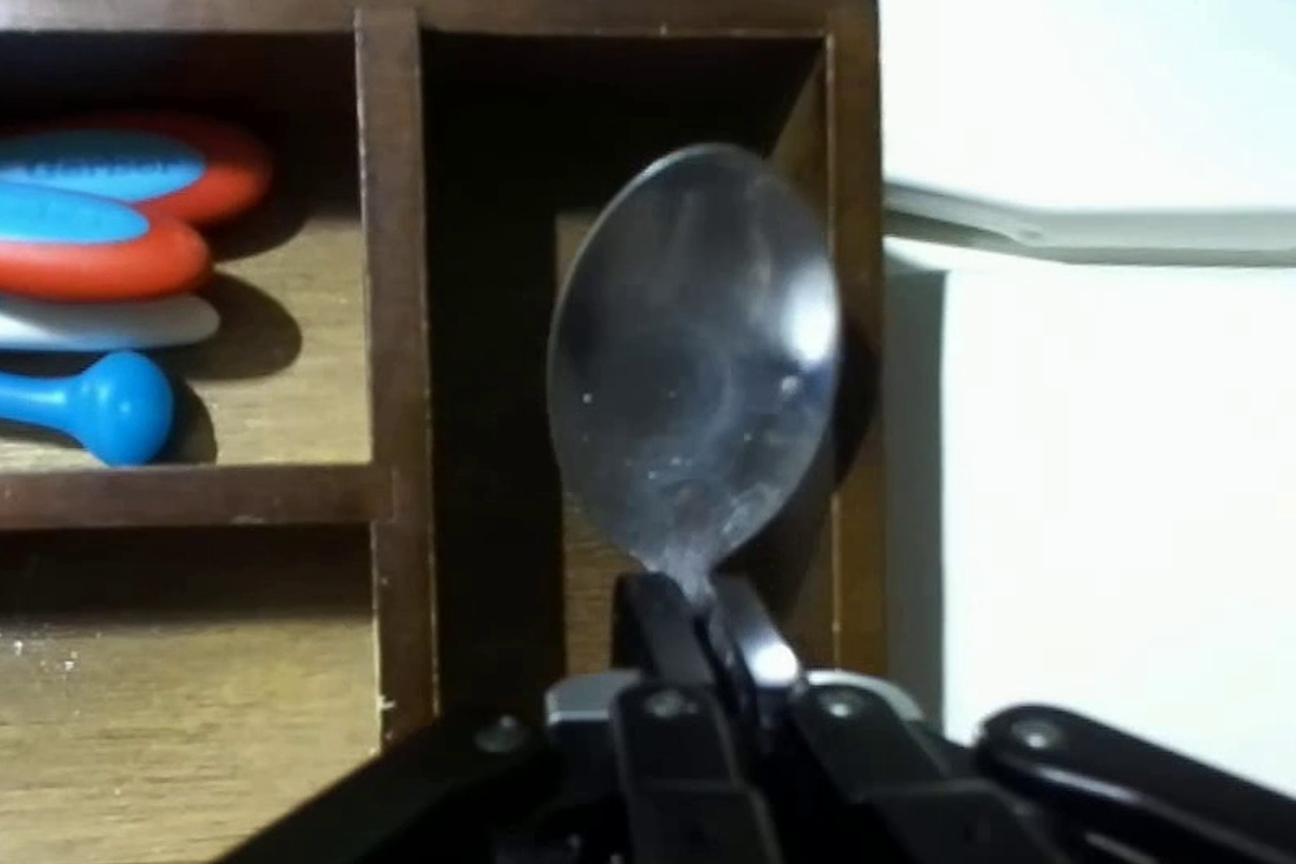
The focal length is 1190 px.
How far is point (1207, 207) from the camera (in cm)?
25.1
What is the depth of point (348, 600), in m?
0.22
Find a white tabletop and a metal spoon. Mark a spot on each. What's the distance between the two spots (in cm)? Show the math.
White tabletop: pixel (1139, 491), depth ≈ 23.6 cm
Metal spoon: pixel (697, 349), depth ≈ 17.1 cm
Offset across the image ≈ 10.1 cm
Depth offset = 23.6 − 17.1 = 6.5 cm
Total distance = √(offset across the image² + depth offset²) = √(10.1² + 6.5²) = 12.0 cm
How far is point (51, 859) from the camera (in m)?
0.21
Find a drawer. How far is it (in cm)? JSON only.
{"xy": [856, 98], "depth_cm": 17.7}
